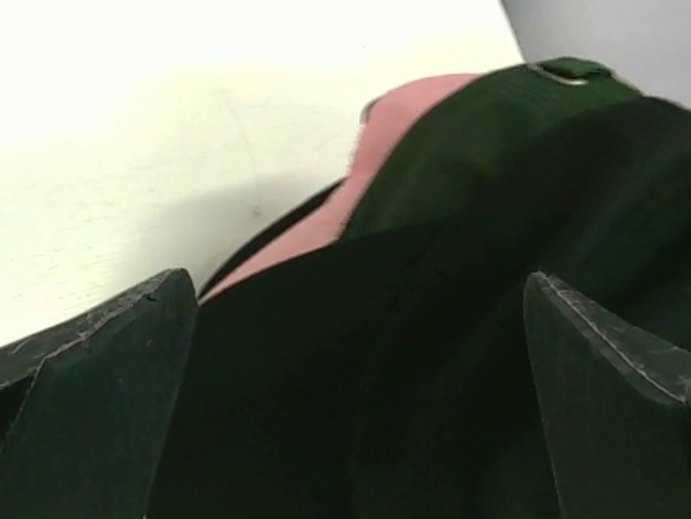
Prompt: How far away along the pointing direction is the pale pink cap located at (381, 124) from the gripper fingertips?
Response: It's 10.9 cm.

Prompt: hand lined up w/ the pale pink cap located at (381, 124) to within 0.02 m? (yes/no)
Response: no

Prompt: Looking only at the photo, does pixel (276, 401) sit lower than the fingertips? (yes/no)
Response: Yes.

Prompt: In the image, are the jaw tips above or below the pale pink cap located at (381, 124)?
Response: The jaw tips appear below the pale pink cap located at (381, 124) in the image.

